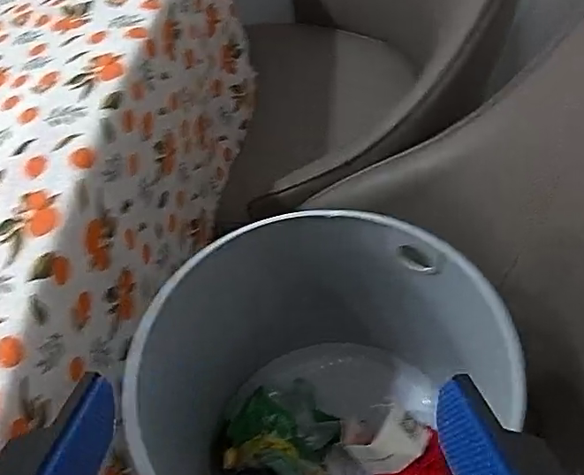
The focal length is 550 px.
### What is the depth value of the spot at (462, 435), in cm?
Somewhere near 10.3 cm.

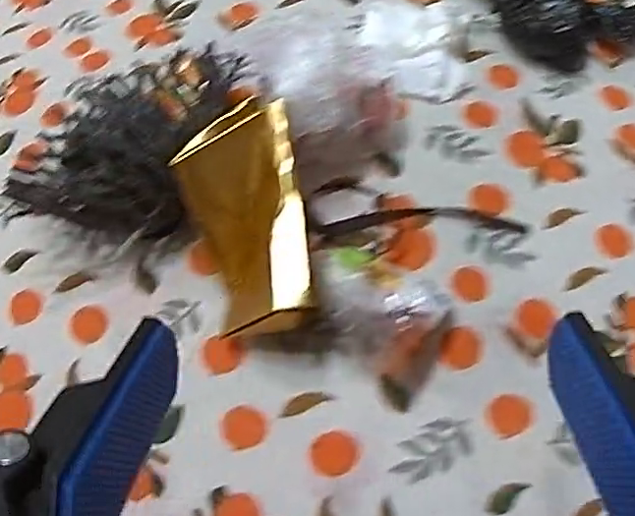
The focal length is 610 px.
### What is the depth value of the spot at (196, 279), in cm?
Somewhere near 29.9 cm.

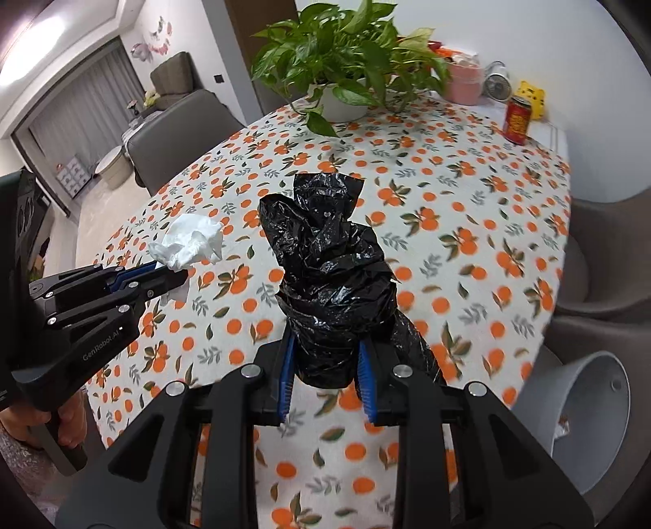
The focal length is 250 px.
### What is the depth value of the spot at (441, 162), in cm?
Somewhere near 39.6 cm.

